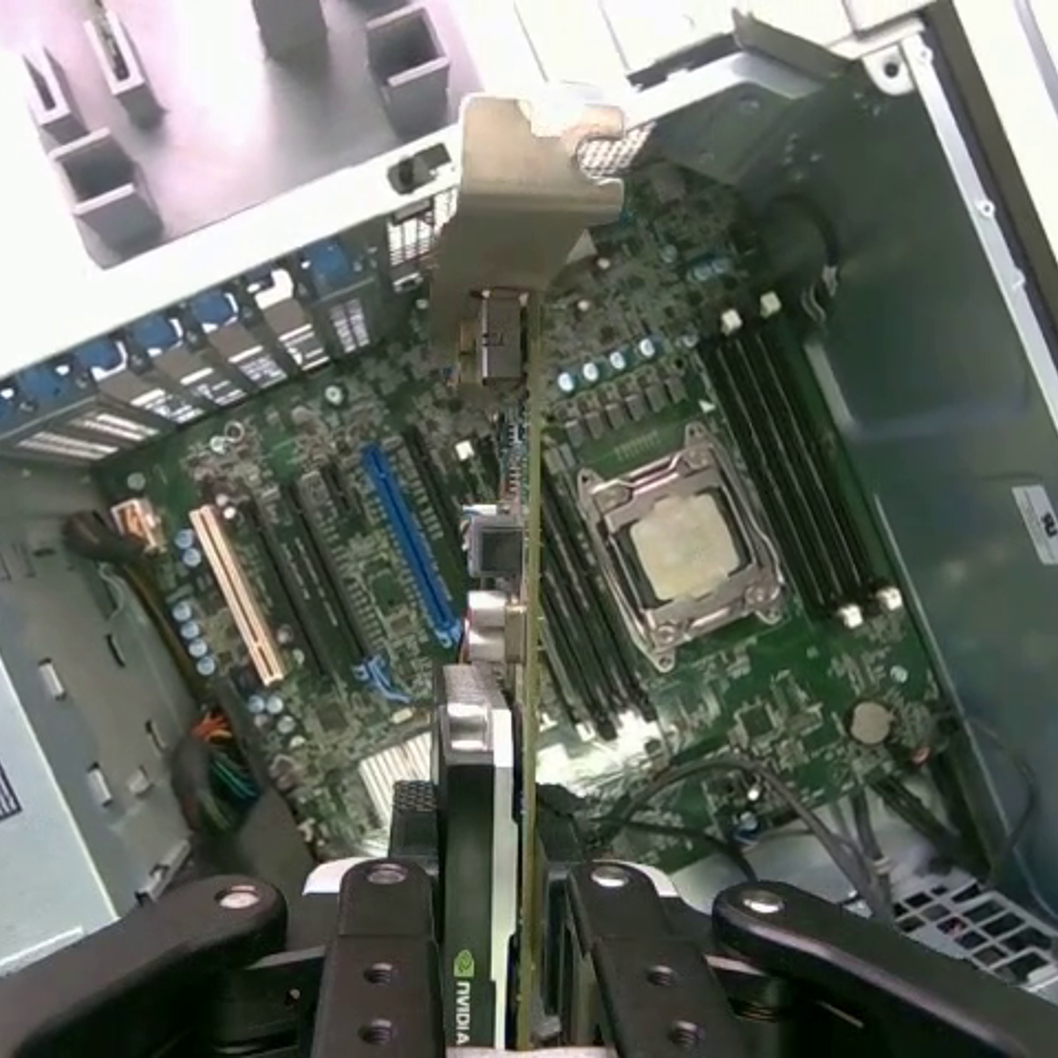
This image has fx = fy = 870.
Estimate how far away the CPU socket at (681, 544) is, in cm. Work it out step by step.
True span ≈ 8.3 cm
Opposite edges: (647, 466), (718, 627)
Apparent span = sqrt((718 - 647)^2 + (627 - 466)^2) = 176 px
Depth = focal length * true span / apparent span = 870 * 8.3 / 176 = 41.0 cm
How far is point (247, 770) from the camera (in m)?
0.383
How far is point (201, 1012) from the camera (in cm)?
9.2
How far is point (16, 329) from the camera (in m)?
0.251
